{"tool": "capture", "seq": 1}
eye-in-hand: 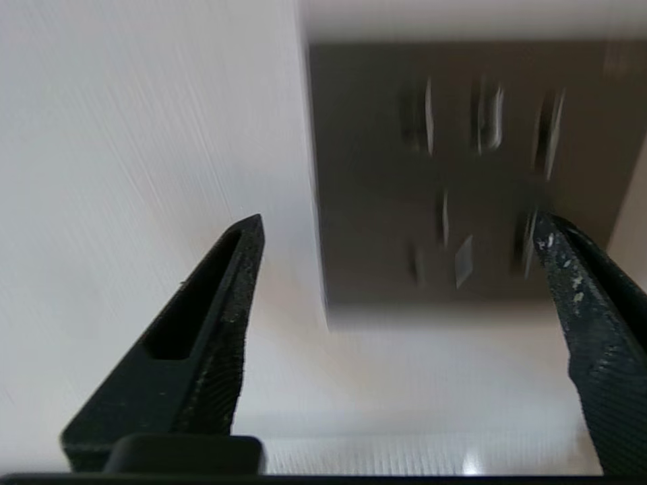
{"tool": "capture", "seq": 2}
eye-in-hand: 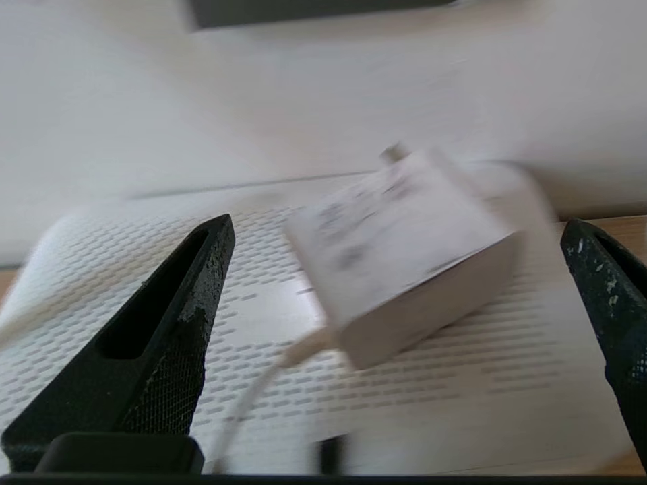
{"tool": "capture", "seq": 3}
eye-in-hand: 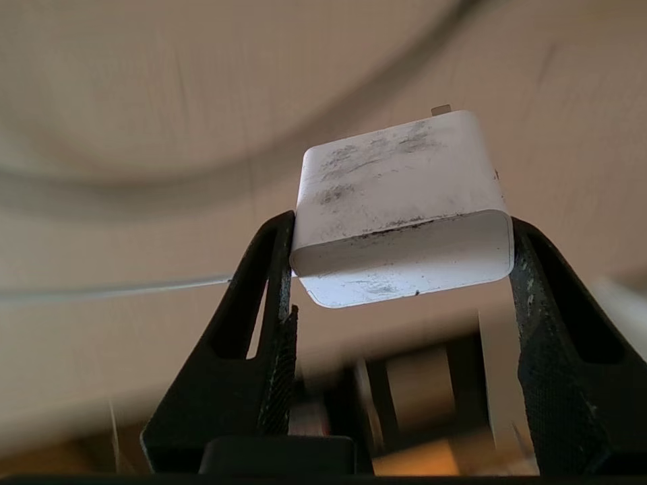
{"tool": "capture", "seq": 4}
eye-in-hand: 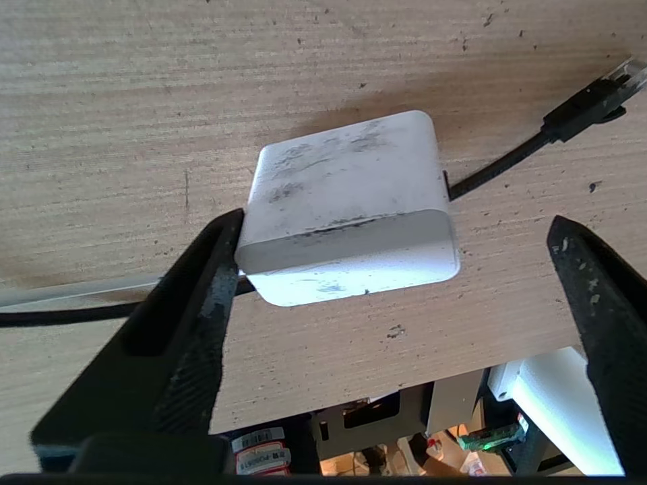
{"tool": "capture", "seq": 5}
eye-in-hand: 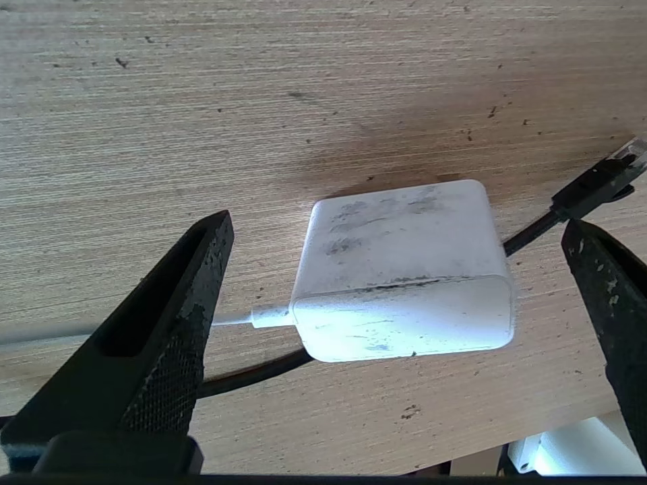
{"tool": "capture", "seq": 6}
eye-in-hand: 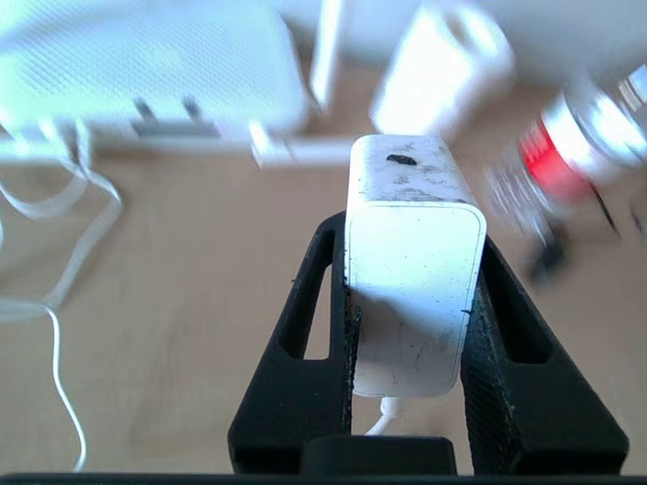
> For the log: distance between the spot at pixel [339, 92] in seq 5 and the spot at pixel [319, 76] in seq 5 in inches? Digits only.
0.3
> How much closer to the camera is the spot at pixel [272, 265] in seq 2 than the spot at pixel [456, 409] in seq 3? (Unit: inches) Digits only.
4.7
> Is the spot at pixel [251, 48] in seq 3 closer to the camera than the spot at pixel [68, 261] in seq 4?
No.
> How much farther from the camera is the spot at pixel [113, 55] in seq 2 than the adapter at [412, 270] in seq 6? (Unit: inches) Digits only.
2.5
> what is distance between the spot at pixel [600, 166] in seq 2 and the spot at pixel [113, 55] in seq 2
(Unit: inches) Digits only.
8.1
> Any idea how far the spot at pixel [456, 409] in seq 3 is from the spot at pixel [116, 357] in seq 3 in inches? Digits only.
11.6
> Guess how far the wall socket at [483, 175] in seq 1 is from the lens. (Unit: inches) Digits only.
5.1
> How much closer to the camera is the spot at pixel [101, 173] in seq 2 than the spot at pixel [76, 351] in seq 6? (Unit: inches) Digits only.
3.7
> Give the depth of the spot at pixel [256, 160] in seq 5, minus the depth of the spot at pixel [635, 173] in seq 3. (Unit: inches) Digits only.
-4.7
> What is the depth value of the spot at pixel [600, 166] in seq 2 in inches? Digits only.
7.5
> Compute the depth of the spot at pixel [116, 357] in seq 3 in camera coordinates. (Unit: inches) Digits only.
10.7
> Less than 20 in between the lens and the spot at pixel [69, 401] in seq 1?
Yes.
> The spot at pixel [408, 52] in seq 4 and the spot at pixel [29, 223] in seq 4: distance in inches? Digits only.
5.3
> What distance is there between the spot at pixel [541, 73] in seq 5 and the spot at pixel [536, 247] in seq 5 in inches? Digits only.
2.9
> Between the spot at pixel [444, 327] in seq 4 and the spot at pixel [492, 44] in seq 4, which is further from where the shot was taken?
spot at pixel [444, 327] in seq 4
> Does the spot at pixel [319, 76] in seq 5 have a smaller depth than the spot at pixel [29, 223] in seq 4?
Yes.
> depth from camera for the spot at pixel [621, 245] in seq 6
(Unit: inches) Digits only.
16.5
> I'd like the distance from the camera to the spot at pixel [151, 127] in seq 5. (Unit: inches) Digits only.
4.8
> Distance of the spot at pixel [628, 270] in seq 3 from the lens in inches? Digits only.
11.2
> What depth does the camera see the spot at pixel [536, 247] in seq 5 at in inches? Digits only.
7.0
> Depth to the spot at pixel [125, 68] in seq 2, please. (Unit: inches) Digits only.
6.4
